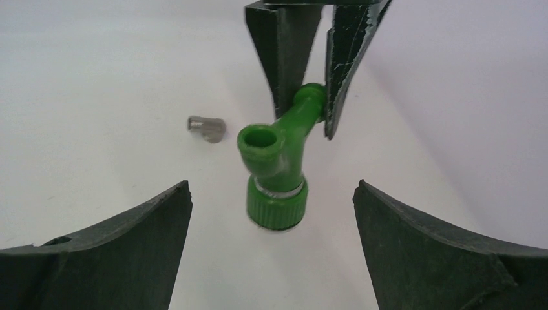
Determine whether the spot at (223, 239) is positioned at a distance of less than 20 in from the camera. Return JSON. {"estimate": true}
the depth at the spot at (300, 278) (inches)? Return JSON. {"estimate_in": 12.6}
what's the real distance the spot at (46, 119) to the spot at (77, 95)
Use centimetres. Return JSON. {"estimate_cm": 4.0}
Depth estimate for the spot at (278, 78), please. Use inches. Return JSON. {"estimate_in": 6.7}
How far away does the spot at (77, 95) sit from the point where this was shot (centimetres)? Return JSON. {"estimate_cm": 28.9}
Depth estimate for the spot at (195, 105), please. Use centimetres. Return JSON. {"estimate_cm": 35.9}
